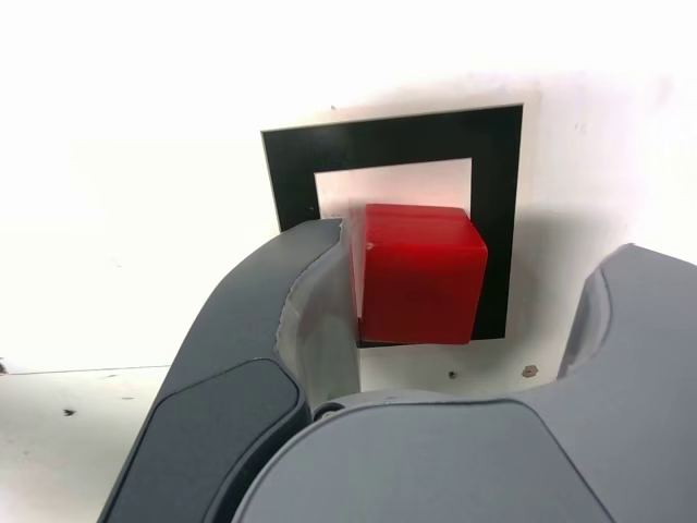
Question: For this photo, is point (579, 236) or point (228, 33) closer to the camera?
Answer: Point (228, 33).

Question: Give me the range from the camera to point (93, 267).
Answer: About 19 cm.

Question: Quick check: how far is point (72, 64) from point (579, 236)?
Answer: About 21 cm.

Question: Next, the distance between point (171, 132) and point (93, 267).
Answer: About 8 cm.

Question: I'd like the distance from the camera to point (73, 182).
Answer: About 17 cm.

